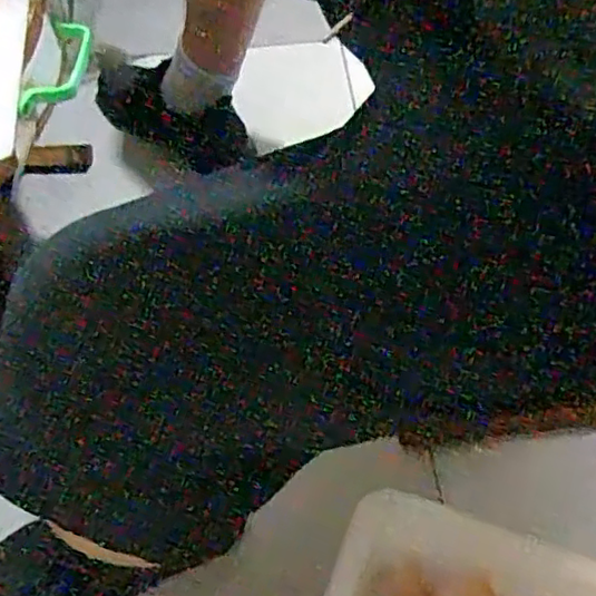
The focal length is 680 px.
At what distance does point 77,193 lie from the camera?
34.39 inches

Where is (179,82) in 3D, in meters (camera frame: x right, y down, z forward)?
(-0.143, -0.259, 0.798)

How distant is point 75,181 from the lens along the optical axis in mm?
868

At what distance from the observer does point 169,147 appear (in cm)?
82.7

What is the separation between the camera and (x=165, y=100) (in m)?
0.805

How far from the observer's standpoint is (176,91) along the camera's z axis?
2.631ft

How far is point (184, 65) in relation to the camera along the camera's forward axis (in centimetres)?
78.8

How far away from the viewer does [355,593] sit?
54.8cm

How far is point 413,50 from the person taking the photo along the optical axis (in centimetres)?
52.6

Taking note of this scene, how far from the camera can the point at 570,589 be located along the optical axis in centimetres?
56.0
